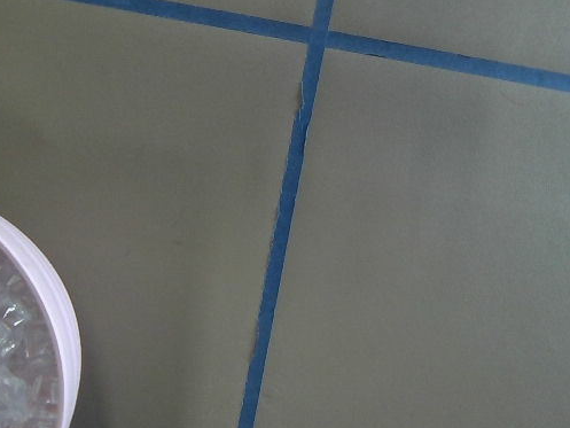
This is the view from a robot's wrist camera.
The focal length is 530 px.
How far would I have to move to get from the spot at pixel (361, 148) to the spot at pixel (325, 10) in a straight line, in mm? Around 86mm.
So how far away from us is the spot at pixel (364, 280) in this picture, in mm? 335mm from the camera.
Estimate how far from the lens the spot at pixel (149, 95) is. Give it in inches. Maybe 12.9in.
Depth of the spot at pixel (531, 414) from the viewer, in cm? 34.0cm, roughly.
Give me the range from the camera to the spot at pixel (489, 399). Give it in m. The spot at pixel (489, 399) sits about 0.339m away.
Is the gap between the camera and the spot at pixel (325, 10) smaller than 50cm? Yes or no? Yes
